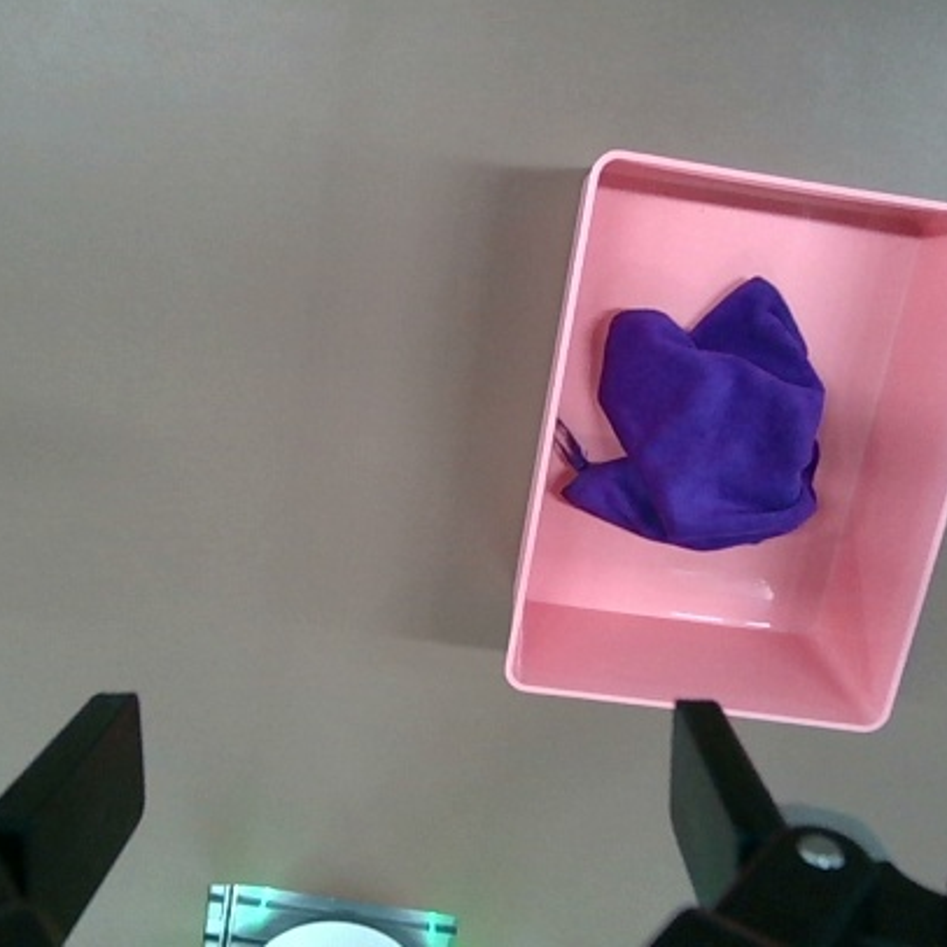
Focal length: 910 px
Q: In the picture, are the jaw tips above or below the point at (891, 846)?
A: Above
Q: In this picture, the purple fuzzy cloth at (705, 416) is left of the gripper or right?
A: Right
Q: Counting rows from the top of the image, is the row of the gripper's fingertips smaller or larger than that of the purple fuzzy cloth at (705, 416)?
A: Larger
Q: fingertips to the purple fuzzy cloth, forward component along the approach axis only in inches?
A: 15.6 in
